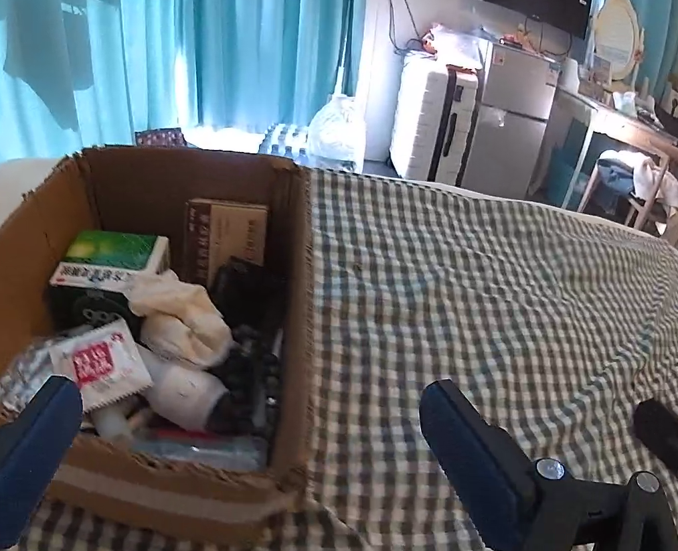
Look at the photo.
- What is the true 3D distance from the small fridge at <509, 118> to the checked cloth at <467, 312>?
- 1.62m
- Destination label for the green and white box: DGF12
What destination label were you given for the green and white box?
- The destination label for the green and white box is DGF12.
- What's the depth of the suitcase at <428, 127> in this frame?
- 1.75m
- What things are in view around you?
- I can see an open cardboard box of assorted items, a checked cloth, teal curtains, a white suitcase, a fridge, a mirror and a table.
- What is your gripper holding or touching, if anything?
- Nothing, it looks empty.
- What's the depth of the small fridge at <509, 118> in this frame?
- 1.73m
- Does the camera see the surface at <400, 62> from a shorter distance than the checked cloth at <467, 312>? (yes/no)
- no
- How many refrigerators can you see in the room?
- There is one refrigerator.
